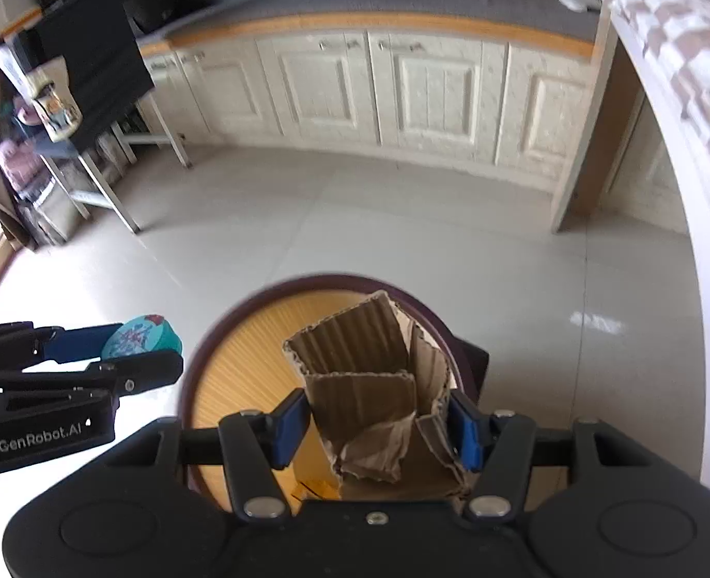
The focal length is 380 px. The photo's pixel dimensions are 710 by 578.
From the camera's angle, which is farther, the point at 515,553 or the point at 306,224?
the point at 306,224

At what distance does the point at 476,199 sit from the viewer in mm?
1040

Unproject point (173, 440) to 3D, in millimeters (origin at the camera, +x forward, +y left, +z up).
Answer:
(78, 43, -35)

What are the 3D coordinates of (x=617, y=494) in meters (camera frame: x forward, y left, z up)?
(0.049, -0.046, -0.036)

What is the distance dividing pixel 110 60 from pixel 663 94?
127.8 centimetres

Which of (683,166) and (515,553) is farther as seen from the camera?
(683,166)

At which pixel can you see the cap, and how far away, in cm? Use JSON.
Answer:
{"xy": [140, 339], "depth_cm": 18.5}

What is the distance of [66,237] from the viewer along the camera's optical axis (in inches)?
50.11

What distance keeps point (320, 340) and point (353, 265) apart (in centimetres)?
83.7

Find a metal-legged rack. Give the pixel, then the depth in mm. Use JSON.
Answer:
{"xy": [108, 193], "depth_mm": 1039}

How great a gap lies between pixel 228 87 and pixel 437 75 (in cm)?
69.8

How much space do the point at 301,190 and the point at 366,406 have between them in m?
1.110

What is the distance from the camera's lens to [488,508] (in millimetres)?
53

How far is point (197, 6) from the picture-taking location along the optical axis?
1.031m

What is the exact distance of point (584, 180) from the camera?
82.4cm

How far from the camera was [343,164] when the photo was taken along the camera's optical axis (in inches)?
47.10

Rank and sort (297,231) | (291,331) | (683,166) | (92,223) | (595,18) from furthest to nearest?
1. (92,223)
2. (297,231)
3. (595,18)
4. (291,331)
5. (683,166)

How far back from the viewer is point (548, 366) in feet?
2.493

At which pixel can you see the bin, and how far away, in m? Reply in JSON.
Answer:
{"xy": [228, 326], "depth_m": 0.340}

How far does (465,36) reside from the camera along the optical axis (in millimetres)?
717
